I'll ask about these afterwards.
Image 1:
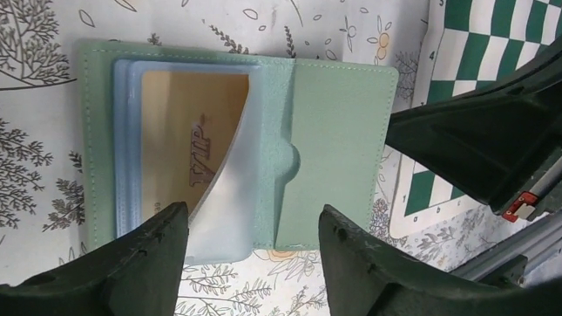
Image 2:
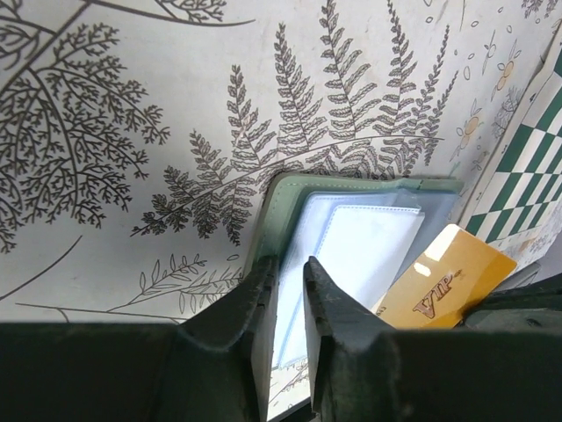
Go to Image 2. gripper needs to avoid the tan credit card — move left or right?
Left.

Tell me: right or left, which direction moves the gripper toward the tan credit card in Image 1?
Left.

